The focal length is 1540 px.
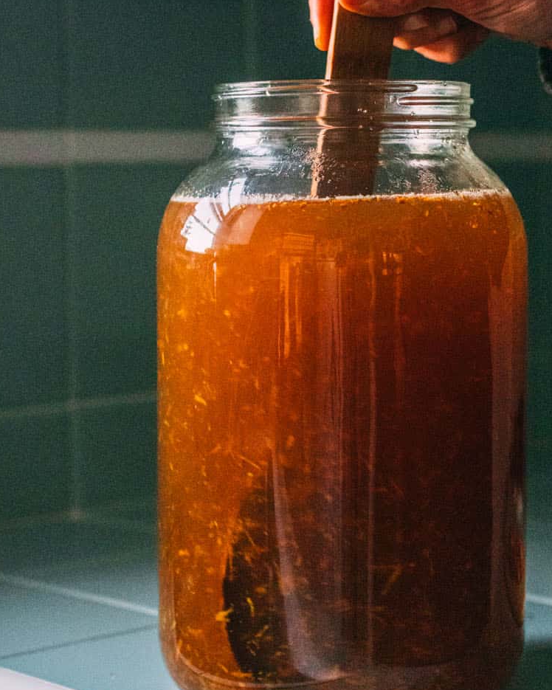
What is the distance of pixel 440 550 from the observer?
0.76m

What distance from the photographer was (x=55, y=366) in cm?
131

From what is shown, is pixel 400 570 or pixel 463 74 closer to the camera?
pixel 400 570

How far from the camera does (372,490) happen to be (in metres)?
0.75

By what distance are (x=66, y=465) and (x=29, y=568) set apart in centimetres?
19

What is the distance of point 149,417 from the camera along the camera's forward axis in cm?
138

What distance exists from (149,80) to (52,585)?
469 millimetres

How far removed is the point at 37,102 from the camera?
128cm

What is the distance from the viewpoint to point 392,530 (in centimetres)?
75

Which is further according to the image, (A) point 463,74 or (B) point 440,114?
(A) point 463,74

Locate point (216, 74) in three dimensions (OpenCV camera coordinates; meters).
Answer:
(-0.05, -0.24, 1.38)

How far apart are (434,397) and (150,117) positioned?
2.19 feet

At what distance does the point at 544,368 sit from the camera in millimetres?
1652

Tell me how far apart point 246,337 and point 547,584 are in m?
0.40

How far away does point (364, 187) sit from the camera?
755 mm

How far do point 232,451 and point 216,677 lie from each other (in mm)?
120

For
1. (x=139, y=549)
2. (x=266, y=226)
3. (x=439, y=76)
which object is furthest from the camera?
(x=439, y=76)

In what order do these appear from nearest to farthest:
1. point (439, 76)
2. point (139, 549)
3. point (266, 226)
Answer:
1. point (266, 226)
2. point (139, 549)
3. point (439, 76)

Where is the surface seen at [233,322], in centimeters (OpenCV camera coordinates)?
(-2, -1, 75)

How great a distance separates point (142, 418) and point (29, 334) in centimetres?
14

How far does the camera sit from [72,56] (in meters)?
1.30

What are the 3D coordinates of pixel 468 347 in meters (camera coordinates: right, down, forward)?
(0.09, 0.00, 0.75)

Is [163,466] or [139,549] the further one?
[139,549]
